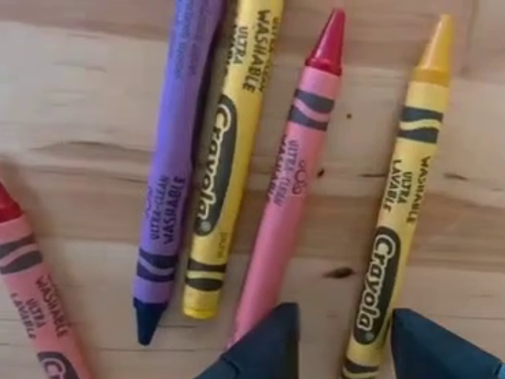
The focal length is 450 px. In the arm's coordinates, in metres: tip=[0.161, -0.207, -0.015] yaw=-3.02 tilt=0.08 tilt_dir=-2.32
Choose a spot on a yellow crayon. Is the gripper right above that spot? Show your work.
Yellow crayon: at (431, 76)
Spot straight below the gripper: (355, 323)
Offset right in the image ≈ 0.014 m
Offset up in the image ≈ 0.057 m
Image right, in the arm's axes = (cos(yaw), sin(yaw)) = (cos(-3.02), sin(-3.02)) = (-0.993, -0.121)
Image up, in the arm's axes = (-sin(yaw), cos(yaw)) = (0.121, -0.993)
Move = offset right × image right + offset up × image up = 0.014 × (-0.993, -0.121) + 0.057 × (0.121, -0.993) = (-0.007, -0.058) m
New position = tip + move = (0.161, -0.207) + (-0.007, -0.058) = (0.154, -0.265) m
Length of the move = √((-0.007)² + (-0.058)²) = 0.058 m
Lined up (within 0.02 m)? 0.058 ≥ 0.02, so no
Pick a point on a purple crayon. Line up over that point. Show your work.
Purple crayon: at (147, 282)
Spot straight below the gripper: (355, 323)
Offset right in the image ≈ -0.047 m
Offset up in the image ≈ 0.015 m
Image right, in the arm's axes = (cos(yaw), sin(yaw)) = (cos(-3.02), sin(-3.02)) = (-0.993, -0.121)
Image up, in the arm's axes = (-sin(yaw), cos(yaw)) = (0.121, -0.993)
Move = offset right × image right + offset up × image up = -0.047 × (-0.993, -0.121) + 0.015 × (0.121, -0.993) = (0.048, -0.009) m
New position = tip + move = (0.161, -0.207) + (0.048, -0.009) = (0.209, -0.216) m
Length of the move = √(0.048² + (-0.009)²) = 0.049 m
Lined up before the move (within 0.02 m)? 0.049 ≥ 0.02, so no
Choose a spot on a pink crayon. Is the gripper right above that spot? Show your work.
Pink crayon: at (319, 88)
Spot straight below the gripper: (355, 323)
Offset right in the image ≈ -0.009 m
Offset up in the image ≈ 0.055 m
Image right, in the arm's axes = (cos(yaw), sin(yaw)) = (cos(-3.02), sin(-3.02)) = (-0.993, -0.121)
Image up, in the arm's axes = (-sin(yaw), cos(yaw)) = (0.121, -0.993)
Move = offset right × image right + offset up × image up = -0.009 × (-0.993, -0.121) + 0.055 × (0.121, -0.993) = (0.016, -0.054) m
New position = tip + move = (0.161, -0.207) + (0.016, -0.054) = (0.177, -0.261) m
Length of the move = √(0.016² + (-0.054)²) = 0.056 m
Lined up (within 0.02 m)? 0.056 ≥ 0.02, so no
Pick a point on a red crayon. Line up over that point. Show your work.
Red crayon: at (7, 231)
Spot straight below the gripper: (355, 323)
Offset right in the image ≈ -0.073 m
Offset up in the image ≈ 0.026 m
Image right, in the arm's axes = (cos(yaw), sin(yaw)) = (cos(-3.02), sin(-3.02)) = (-0.993, -0.121)
Image up, in the arm's axes = (-sin(yaw), cos(yaw)) = (0.121, -0.993)
Move = offset right × image right + offset up × image up = -0.073 × (-0.993, -0.121) + 0.026 × (0.121, -0.993) = (0.076, -0.017) m
New position = tip + move = (0.161, -0.207) + (0.076, -0.017) = (0.237, -0.224) m
Length of the move = √(0.076² + (-0.017)²) = 0.078 m
Lined up before the move (within 0.02 m)? 0.078 ≥ 0.02, so no
